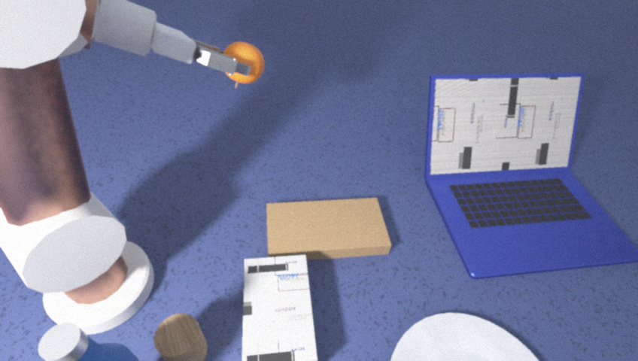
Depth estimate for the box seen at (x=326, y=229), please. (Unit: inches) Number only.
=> 24.8
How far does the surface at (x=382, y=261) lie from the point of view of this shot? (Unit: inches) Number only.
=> 24.7
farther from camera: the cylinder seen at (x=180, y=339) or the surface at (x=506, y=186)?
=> surface at (x=506, y=186)
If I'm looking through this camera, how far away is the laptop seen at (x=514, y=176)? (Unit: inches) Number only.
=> 30.9
